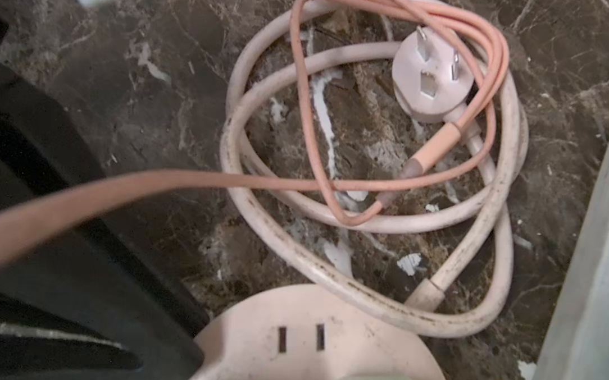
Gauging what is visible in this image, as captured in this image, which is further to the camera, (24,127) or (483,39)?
(483,39)

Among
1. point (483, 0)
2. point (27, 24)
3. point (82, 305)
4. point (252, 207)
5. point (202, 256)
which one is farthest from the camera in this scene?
point (27, 24)

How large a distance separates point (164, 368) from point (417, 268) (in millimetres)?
97

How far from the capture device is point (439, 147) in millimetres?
140

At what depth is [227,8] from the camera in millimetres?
216

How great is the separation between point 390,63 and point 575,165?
9.9 cm

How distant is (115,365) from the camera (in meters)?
0.116

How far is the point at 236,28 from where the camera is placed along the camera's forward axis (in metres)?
0.211

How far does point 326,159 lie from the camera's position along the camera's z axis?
0.580ft

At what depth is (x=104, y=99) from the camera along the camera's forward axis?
0.680 feet

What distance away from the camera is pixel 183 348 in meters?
0.115

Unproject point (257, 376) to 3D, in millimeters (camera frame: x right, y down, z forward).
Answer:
(-14, 56, 122)

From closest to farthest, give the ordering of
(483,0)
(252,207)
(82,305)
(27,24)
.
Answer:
(82,305), (252,207), (483,0), (27,24)

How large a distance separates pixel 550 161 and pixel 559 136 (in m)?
0.014

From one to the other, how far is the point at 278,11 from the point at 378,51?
58 millimetres

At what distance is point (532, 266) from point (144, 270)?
0.144 meters

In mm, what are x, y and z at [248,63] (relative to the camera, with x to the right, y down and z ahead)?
(-24, -56, 196)

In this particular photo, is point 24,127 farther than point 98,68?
No

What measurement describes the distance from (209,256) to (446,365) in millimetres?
107

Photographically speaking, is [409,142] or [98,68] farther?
[98,68]

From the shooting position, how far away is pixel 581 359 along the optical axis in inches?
4.11

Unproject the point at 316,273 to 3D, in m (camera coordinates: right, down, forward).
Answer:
(0.005, 0.026, 0.124)

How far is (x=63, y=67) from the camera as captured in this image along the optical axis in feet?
0.714
